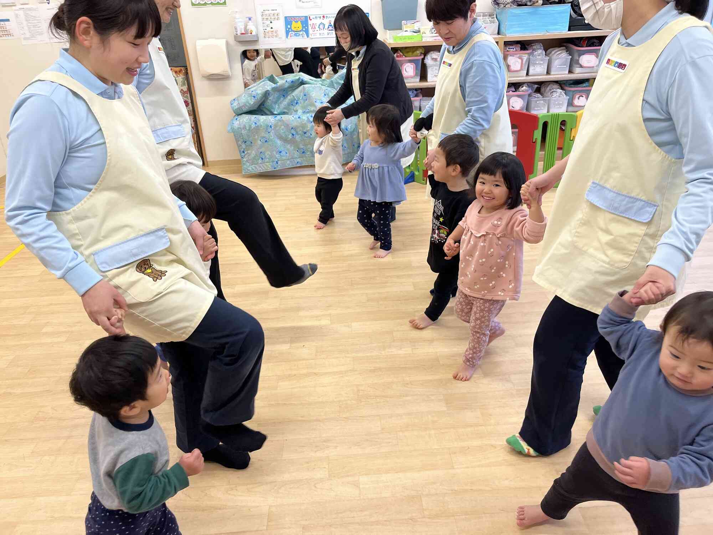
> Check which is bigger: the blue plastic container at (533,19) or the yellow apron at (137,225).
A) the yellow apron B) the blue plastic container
A
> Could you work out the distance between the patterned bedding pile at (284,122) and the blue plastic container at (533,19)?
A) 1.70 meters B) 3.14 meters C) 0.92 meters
A
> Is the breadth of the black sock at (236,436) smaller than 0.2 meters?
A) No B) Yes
B
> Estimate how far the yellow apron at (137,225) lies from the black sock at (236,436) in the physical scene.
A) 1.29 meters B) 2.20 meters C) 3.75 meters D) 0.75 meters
D
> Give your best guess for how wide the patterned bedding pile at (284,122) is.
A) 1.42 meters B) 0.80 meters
B
